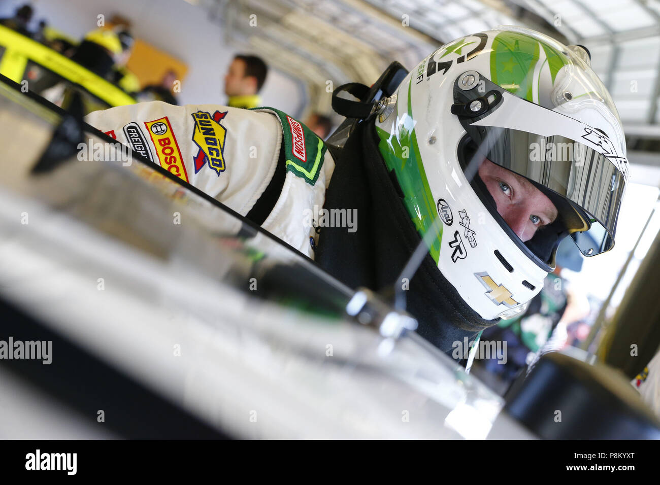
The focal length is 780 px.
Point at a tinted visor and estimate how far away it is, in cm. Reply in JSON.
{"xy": [563, 177], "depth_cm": 78.8}
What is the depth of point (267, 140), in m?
0.787
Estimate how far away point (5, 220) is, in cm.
42.5
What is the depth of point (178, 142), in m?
0.750
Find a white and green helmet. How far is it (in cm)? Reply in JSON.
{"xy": [512, 133], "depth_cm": 80.1}
